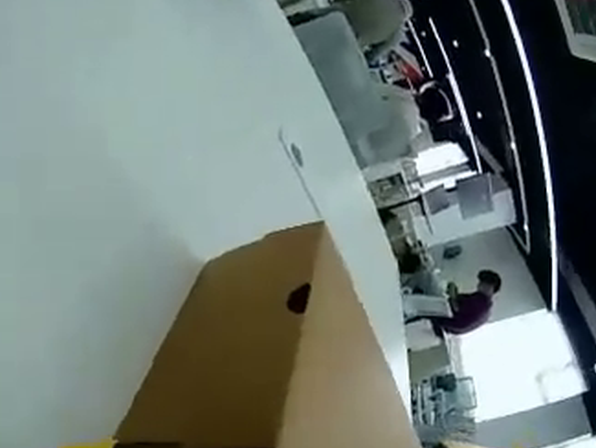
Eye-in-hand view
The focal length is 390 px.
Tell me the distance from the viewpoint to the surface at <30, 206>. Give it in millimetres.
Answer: Maybe 154 millimetres.
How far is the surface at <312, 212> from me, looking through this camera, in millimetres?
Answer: Roughly 573 millimetres from the viewpoint.
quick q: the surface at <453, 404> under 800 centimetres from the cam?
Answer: Yes.
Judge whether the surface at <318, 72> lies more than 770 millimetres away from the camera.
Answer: Yes.
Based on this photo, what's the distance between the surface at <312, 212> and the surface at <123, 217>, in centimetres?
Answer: Roughly 37.9 centimetres.
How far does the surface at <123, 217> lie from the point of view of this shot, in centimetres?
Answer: Somewhere near 21.6 centimetres.
